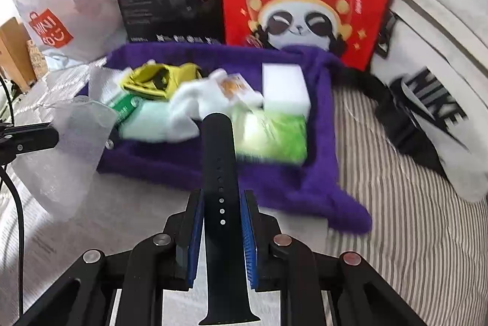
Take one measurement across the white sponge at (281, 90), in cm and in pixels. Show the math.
True span ≈ 5.1 cm
Edges: (262, 90), (307, 90)
Apparent span = 307 - 262 = 45 px
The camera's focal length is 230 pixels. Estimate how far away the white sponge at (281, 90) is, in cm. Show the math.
Distance = focal length * true span / apparent span = 230 * 5.1 / 45 = 26.1 cm
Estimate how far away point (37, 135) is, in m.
0.141
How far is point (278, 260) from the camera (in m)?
0.071
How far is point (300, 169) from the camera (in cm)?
21.3
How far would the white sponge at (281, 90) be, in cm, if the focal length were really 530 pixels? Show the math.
Distance = focal length * true span / apparent span = 530 * 5.1 / 45 = 60.1 cm
